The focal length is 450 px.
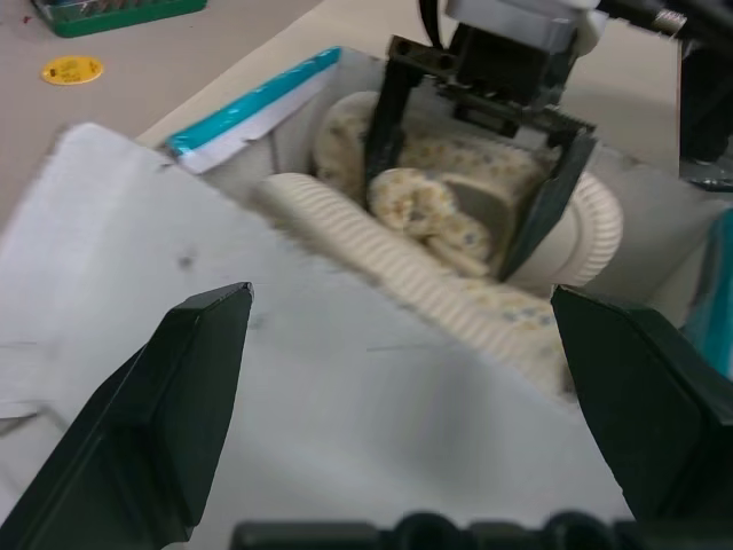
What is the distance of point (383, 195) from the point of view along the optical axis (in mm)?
189

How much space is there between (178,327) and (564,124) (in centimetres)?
16.3

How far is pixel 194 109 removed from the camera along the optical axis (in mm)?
343

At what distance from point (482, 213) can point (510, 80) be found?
5.3 cm

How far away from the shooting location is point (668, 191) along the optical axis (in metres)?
0.198

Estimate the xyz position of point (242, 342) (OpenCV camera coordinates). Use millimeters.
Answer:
(-26, 14, 98)

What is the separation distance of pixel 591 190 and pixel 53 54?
434mm

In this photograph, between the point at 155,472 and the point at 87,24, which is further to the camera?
the point at 87,24

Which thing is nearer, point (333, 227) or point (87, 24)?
point (333, 227)

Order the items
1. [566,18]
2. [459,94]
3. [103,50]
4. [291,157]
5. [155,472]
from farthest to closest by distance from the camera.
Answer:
[103,50] → [291,157] → [459,94] → [566,18] → [155,472]

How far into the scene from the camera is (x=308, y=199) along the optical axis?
6.69 inches

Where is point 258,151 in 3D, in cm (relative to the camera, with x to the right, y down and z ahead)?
(-4.9, -5.9, 20.9)

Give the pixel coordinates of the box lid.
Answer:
[285, 390]

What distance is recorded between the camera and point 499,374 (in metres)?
0.106

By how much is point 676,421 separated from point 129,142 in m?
0.165

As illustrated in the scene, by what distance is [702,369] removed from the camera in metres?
0.065

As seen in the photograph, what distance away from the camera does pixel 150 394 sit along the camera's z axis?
0.202 ft

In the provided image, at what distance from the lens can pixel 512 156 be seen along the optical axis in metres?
0.190
